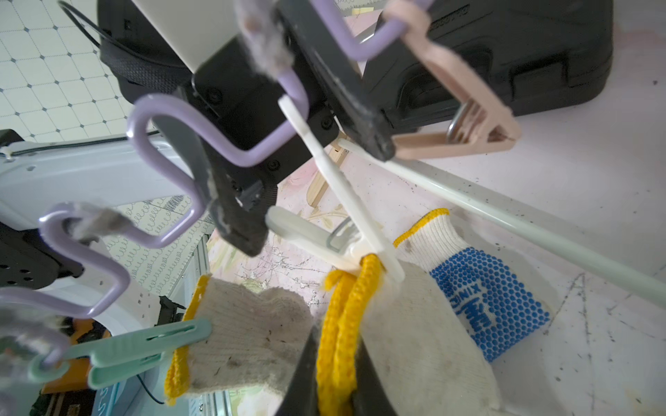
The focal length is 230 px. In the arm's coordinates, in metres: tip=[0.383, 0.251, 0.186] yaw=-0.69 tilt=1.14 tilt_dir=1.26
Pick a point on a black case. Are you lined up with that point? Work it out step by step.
Black case: at (537, 46)
Going straight down, the gripper lands at: (451, 347)
Gap right in the image ≈ 0.130 m
Gap up in the image ≈ 0.185 m
Image right, in the arm's axes = (cos(yaw), sin(yaw)) = (cos(-0.69), sin(-0.69)) = (0.771, -0.637)
Image up, in the arm's axes = (-sin(yaw), cos(yaw)) = (0.637, 0.771)
Move = gap right * image right + gap up * image up = 0.130 * (0.771, -0.637) + 0.185 * (0.637, 0.771) = (0.218, 0.060) m
Target = tip + move = (0.383, 0.251) + (0.218, 0.060) = (0.601, 0.311) m
Length of the move = sqrt(0.218^2 + 0.060^2) = 0.226 m
Lined up (within 0.02 m)? 0.226 >= 0.02, so no
